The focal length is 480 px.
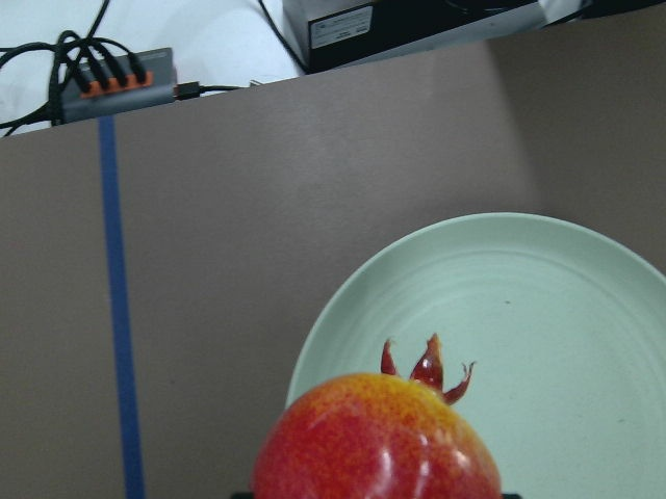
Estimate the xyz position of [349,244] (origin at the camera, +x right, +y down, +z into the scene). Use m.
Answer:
(0.010, -0.002, 0.289)

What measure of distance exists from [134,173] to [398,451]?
24.9cm

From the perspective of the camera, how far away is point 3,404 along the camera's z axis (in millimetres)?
268

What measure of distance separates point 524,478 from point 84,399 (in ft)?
0.794

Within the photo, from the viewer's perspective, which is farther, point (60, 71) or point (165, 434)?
point (60, 71)

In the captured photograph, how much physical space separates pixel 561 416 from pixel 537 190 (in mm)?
131

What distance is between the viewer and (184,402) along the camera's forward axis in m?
0.267

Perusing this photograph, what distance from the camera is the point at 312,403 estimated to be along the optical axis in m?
0.142

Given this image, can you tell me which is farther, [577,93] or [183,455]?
[577,93]

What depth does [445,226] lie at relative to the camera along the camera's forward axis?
261 mm

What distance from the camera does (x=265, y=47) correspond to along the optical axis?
1.482ft

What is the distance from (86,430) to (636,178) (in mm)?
356

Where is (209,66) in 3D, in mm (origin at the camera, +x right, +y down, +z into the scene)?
(-116, -171, 449)

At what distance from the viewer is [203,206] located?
0.971 feet

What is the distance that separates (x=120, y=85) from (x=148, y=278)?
0.205 m

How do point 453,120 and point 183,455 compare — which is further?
point 453,120

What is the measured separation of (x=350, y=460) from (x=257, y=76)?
392mm

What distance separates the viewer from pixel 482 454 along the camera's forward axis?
0.138 meters

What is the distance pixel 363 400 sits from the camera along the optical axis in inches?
5.40

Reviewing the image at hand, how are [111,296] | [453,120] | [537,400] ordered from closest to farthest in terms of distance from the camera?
[537,400] → [111,296] → [453,120]

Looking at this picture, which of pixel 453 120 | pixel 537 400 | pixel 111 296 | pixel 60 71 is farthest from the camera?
pixel 60 71

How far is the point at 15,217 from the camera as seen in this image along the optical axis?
11.64 inches

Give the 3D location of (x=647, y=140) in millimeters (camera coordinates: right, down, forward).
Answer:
(199, -68, 303)
